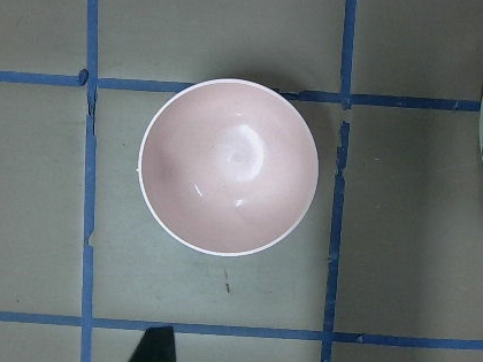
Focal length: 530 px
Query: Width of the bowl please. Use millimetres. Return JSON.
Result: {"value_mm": 151}
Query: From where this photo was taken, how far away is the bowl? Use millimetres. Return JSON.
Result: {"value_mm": 505}
